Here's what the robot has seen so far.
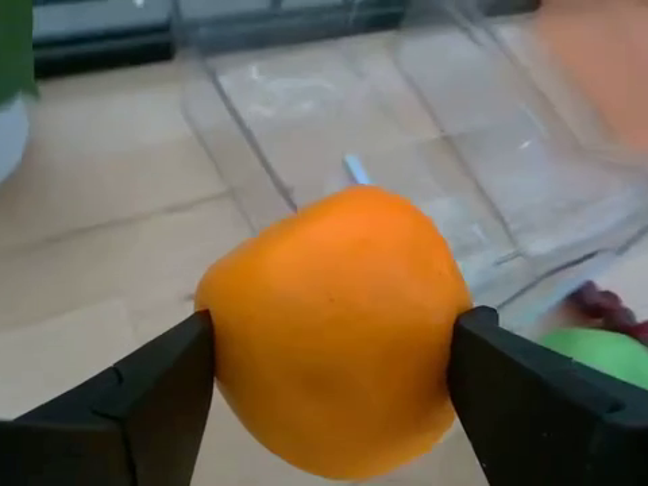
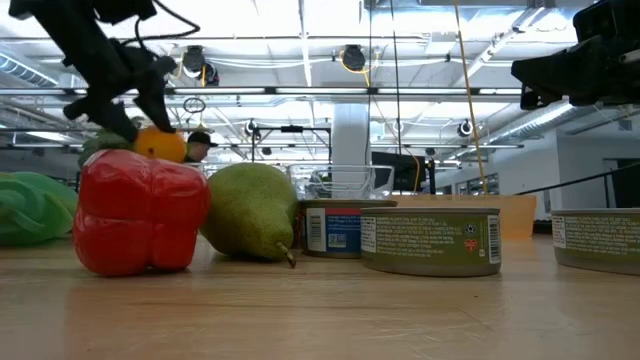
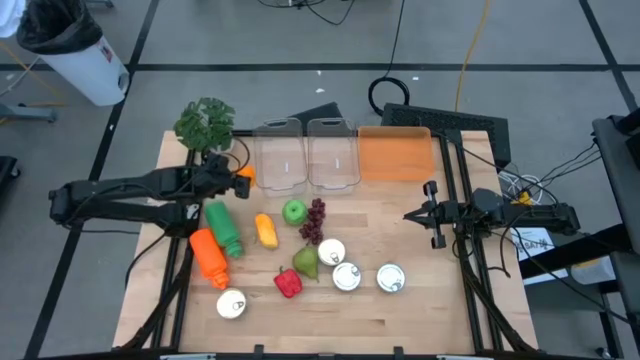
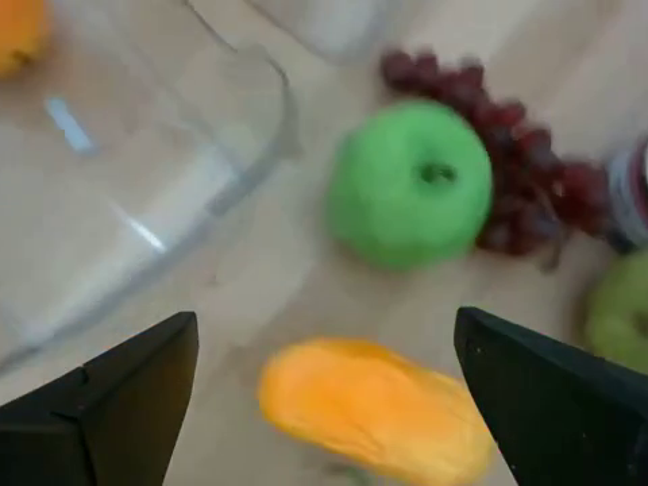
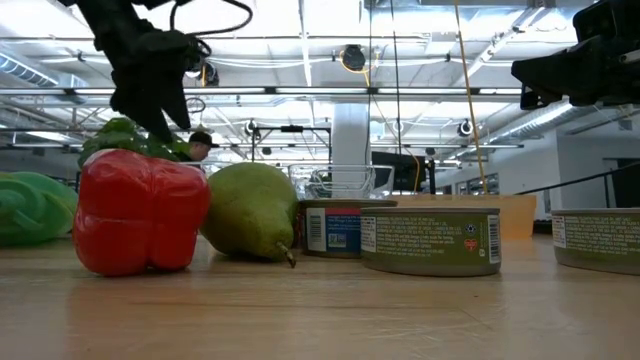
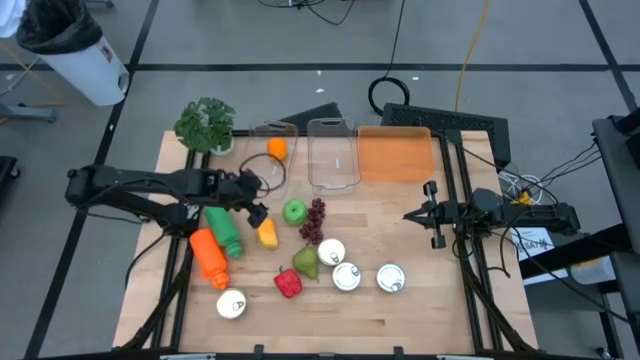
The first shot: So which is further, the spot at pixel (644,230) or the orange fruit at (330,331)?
Of the spot at pixel (644,230) and the orange fruit at (330,331), the more distant from the viewpoint is the spot at pixel (644,230).
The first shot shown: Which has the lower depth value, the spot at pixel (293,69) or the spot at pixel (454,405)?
Of the spot at pixel (293,69) and the spot at pixel (454,405), nearest the camera position is the spot at pixel (454,405).
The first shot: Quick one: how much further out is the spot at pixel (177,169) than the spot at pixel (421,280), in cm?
The depth gap between the spot at pixel (421,280) and the farther spot at pixel (177,169) is 19.3 cm.
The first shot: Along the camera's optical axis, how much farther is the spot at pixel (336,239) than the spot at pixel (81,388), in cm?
With the spot at pixel (81,388) set to zero depth, the spot at pixel (336,239) sits at 3.2 cm.
